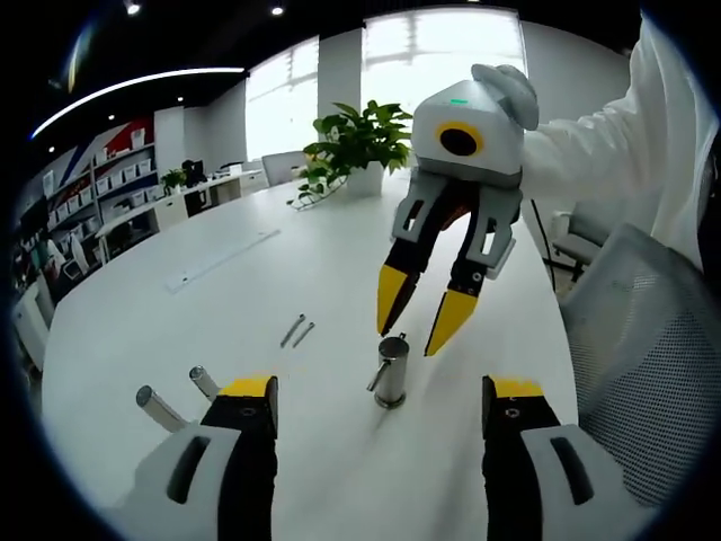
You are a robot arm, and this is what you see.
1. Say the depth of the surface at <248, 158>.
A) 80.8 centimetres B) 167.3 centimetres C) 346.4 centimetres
C
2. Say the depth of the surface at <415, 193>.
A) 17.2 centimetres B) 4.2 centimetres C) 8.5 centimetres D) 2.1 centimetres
A
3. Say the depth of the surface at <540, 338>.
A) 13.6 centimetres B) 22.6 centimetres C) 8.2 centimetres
B
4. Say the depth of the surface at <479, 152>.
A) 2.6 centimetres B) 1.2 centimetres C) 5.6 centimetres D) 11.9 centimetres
D
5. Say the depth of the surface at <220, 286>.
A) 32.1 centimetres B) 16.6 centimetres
A
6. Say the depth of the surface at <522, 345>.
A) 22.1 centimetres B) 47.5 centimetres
A
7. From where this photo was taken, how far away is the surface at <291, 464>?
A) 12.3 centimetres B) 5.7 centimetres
A
